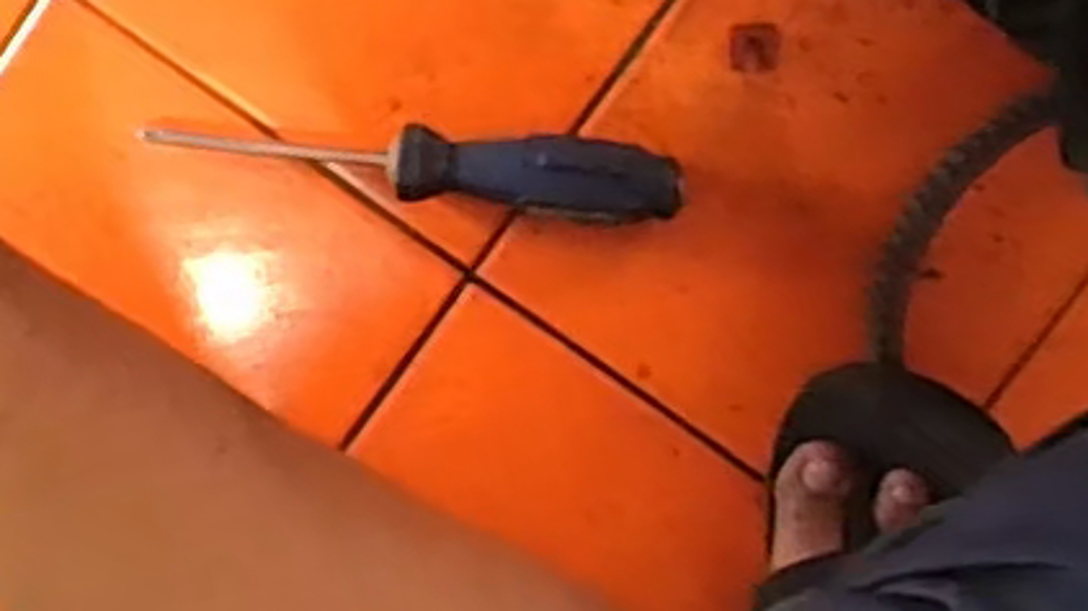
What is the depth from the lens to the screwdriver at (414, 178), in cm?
58.7
